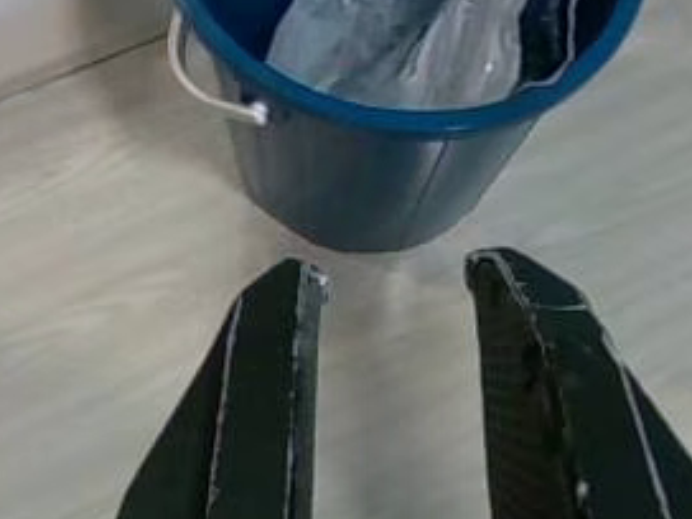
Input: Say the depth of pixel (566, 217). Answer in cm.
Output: About 87 cm from the camera.
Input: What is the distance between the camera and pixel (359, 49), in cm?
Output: 81 cm.
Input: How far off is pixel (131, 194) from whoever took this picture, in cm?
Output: Roughly 86 cm from the viewpoint.
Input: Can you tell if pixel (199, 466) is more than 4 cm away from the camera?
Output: Yes.
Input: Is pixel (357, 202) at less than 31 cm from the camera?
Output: No.
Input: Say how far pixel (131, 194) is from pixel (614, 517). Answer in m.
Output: About 0.81 m apart.
